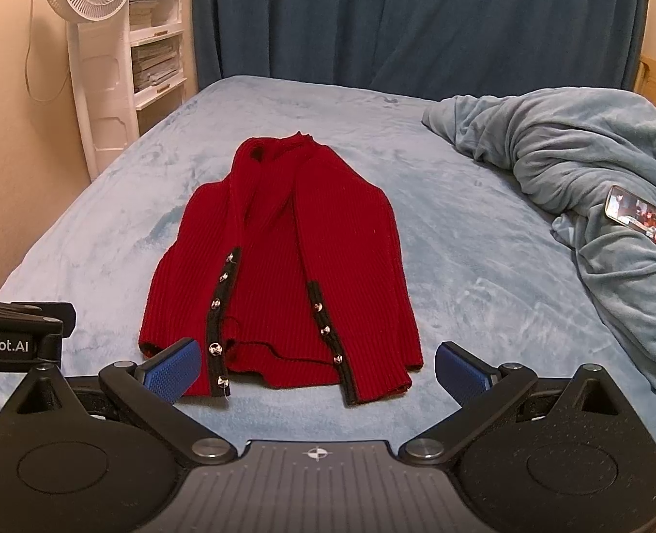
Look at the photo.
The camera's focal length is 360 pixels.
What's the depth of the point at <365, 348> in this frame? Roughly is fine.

approx. 0.42 metres

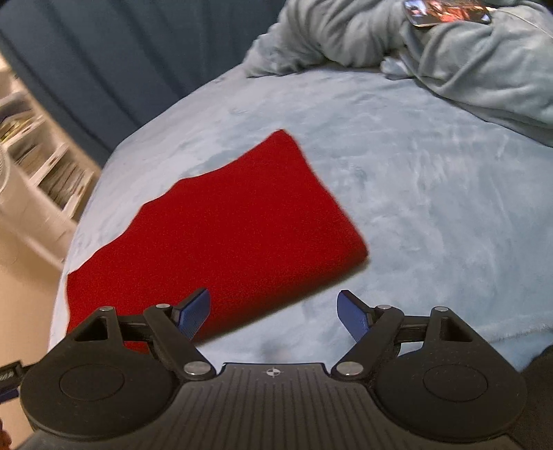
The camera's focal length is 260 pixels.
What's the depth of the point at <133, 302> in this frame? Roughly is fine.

approx. 0.33 metres

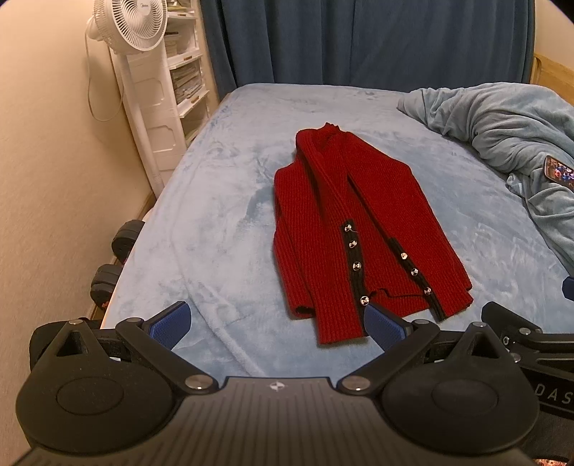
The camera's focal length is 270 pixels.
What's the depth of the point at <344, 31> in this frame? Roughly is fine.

approx. 1.11 metres

